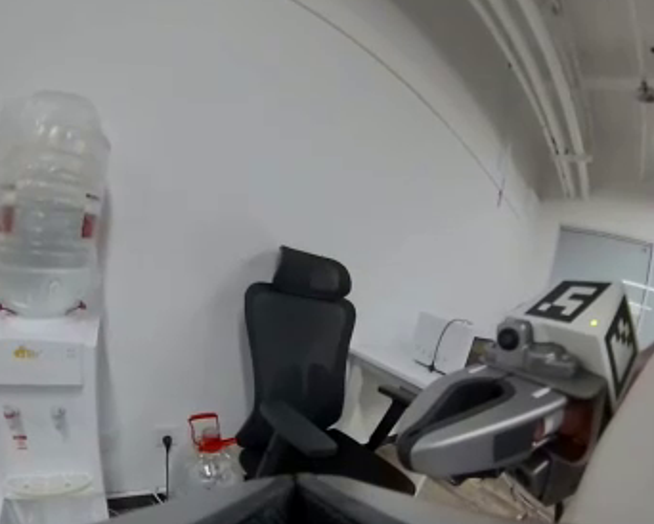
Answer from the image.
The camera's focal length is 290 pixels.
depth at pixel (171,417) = 0.849 m.
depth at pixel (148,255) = 0.803 m.
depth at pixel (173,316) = 0.857 m.
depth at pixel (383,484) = 0.783 m.
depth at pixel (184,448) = 0.875 m.
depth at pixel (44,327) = 0.449 m.
